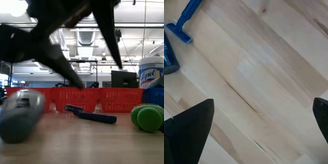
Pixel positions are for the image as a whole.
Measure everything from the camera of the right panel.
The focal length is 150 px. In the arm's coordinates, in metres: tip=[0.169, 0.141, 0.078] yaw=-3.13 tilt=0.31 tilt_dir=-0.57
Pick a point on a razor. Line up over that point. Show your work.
Razor: at (183, 23)
Where the gripper would land: (278, 83)
Gap right in the picture ≈ -0.126 m
Gap up in the picture ≈ 0.076 m
Picture right, in the arm's axes = (cos(yaw), sin(yaw)) = (cos(-3.13), sin(-3.13)) = (-1.000, -0.012)
Picture up, in the arm's axes = (-sin(yaw), cos(yaw)) = (0.012, -1.000)
Move = gap right × picture right + gap up × picture up = -0.126 × (-1.000, -0.012) + 0.076 × (0.012, -1.000) = (0.127, -0.074) m
New position = tip + move = (0.169, 0.141) + (0.127, -0.074) = (0.296, 0.067) m
Length of the move = √(0.127² + (-0.074)²) = 0.147 m
Lined up already (within 0.02 m)? 0.147 ≥ 0.02, so no
